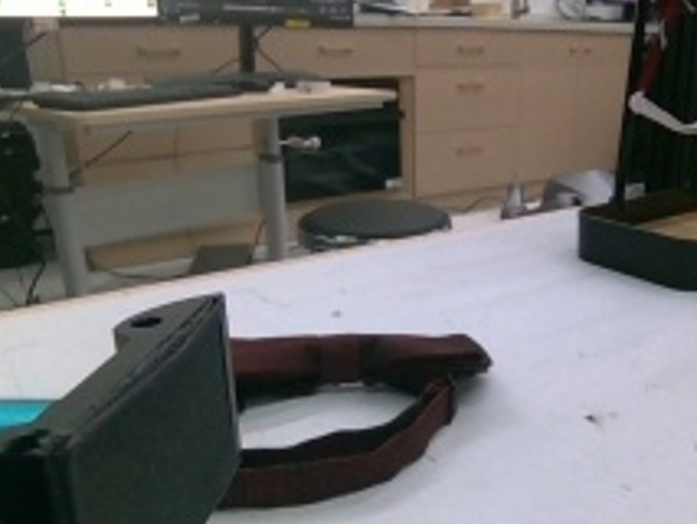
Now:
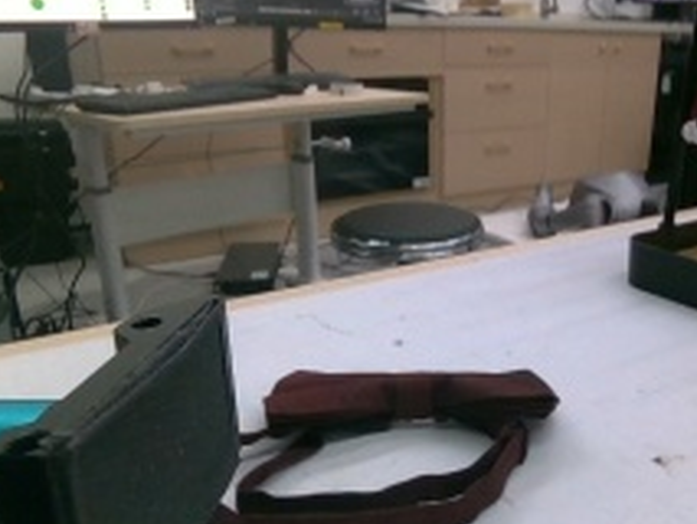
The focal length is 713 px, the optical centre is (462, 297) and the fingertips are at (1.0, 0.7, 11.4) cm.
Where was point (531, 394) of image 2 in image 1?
[459, 352]
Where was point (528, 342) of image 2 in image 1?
[469, 311]
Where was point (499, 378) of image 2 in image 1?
[430, 339]
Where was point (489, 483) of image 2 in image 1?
[410, 440]
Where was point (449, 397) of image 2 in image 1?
[377, 358]
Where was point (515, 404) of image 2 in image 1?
[442, 362]
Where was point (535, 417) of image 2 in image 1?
[462, 375]
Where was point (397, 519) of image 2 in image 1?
[309, 475]
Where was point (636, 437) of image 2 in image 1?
[570, 397]
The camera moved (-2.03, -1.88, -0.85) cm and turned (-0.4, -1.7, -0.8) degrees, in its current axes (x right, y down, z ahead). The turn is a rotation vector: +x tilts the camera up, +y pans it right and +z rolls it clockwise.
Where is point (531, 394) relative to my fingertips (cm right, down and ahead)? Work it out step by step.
In image 1: (459, 352)
Lens distortion: small
With the camera's turn undone = (459, 352) rotated by (0.4, 1.7, 0.8) degrees = (479, 347)
Parallax in x = 479 − 531 = -52 px
Pixels from centre = 479 − 462 = 17 px
Depth = (focal length × move right − pixels from centre × move ahead) ÷ parallax = (713 × (-2.03) − 17 × (-0.85)) ÷ (-52) = (-1447.39 − (-14.45)) ÷ (-52) = -1432.94 ÷ (-52) = 27.6 cm
Right of the camera = (x − centre x) × depth ÷ focal length = (531 − 462) × 27.6 ÷ 713 = 2.7 cm
Down from the camera = (y − centre y) × depth ÷ focal length = (394 − 297) × 27.6 ÷ 713 = 3.8 cm
From the fingertips = (right, down, depth) − fingertips = (2.7, 3.8, 27.6) − (1.0, 0.7, 11.4) = (1.7, 3.1, 16.2) cm
Would closing now pinch that exact spot? no
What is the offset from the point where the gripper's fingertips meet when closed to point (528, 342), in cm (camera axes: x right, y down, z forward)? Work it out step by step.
In image 1: (469, 311)
Lens distortion: small
With the camera's turn undone = (469, 311) rotated by (0.4, 1.7, 0.8) degrees = (490, 306)
Parallax in x = 490 − 528 = -38 px
Pixels from centre = 490 − 462 = 28 px
Depth = (focal length × move right − pixels from centre × move ahead) ÷ parallax = (713 × (-2.03) − 28 × (-0.85)) ÷ (-38) = (-1447.39 − (-23.8)) ÷ (-38) = -1423.59 ÷ (-38) = 37.5 cm
Right of the camera = (x − centre x) × depth ÷ focal length = (528 − 462) × 37.5 ÷ 713 = 3.5 cm
Down from the camera = (y − centre y) × depth ÷ focal length = (342 − 297) × 37.5 ÷ 713 = 2.4 cm
From the fingertips = (right, down, depth) − fingertips = (3.5, 2.4, 37.5) − (1.0, 0.7, 11.4) = (2.5, 1.7, 26.1) cm
Would closing now pinch that exact spot? no
